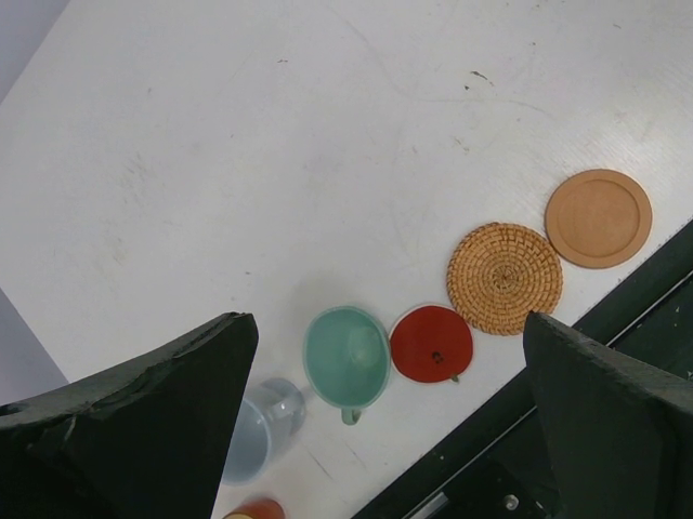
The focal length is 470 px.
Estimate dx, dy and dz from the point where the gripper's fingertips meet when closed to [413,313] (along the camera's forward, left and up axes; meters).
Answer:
(0.322, -0.055, -0.034)

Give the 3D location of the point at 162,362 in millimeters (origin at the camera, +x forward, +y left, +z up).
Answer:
(102, 38, -22)

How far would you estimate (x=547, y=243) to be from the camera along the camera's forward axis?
0.421 m

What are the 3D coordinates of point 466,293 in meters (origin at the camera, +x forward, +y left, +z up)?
(0.448, -0.117, -0.033)

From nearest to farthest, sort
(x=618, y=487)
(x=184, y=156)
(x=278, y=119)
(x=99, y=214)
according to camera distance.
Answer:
(x=618, y=487) < (x=278, y=119) < (x=184, y=156) < (x=99, y=214)

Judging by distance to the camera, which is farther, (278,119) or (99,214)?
(99,214)

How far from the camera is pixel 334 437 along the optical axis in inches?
19.92

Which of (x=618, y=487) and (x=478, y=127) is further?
(x=478, y=127)

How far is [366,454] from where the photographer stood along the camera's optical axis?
0.492 meters

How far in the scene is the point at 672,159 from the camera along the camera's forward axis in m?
0.386

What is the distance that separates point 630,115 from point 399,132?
0.707ft

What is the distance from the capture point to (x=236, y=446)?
0.489 meters

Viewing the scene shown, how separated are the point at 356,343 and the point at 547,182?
0.246m

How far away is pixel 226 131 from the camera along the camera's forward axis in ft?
1.806

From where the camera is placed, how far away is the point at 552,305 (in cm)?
41.9

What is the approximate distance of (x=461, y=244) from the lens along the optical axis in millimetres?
450

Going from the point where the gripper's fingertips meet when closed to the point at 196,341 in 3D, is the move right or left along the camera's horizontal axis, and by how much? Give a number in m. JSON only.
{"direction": "left", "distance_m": 0.049}

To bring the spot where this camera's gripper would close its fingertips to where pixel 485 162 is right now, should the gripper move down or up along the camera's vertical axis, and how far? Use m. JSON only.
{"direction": "up", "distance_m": 0.114}

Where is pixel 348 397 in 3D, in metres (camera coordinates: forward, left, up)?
(0.448, -0.002, -0.131)

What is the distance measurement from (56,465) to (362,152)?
450mm

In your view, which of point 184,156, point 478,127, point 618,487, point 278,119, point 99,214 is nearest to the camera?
point 618,487

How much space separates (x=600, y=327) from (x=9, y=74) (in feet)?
2.552

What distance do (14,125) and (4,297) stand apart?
0.235 m

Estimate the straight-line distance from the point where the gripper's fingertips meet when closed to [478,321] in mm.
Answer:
319

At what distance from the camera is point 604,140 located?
40.6 centimetres

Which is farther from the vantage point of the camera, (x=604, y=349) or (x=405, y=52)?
(x=405, y=52)

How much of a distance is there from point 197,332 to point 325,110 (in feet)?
1.378
